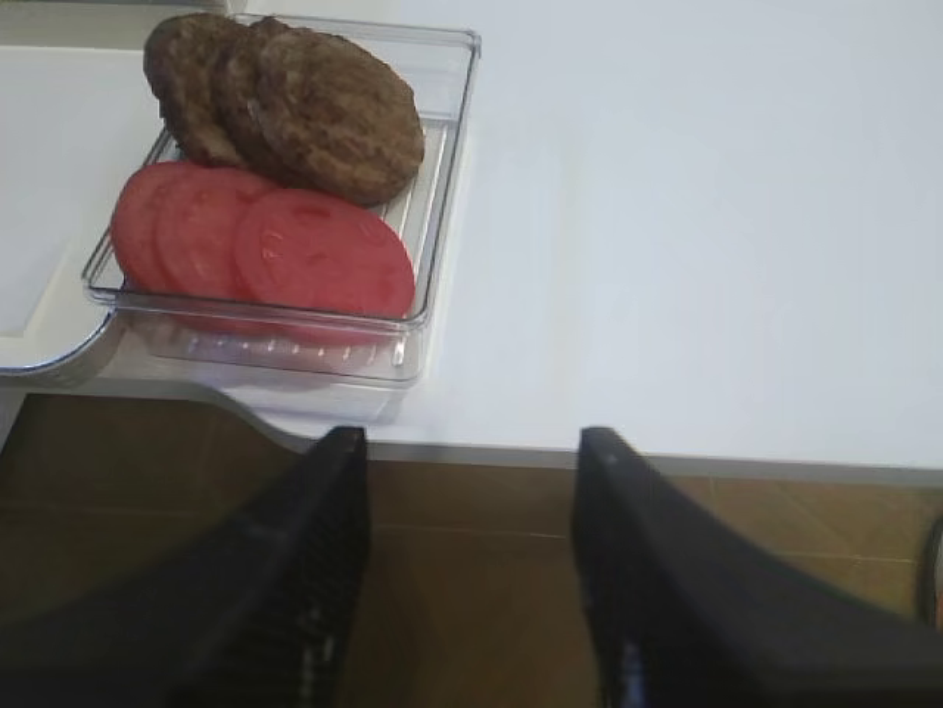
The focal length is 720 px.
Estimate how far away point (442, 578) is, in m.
1.113
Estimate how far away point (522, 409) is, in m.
0.302
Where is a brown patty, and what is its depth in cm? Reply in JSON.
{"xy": [339, 118], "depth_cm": 34.6}
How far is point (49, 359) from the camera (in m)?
0.282
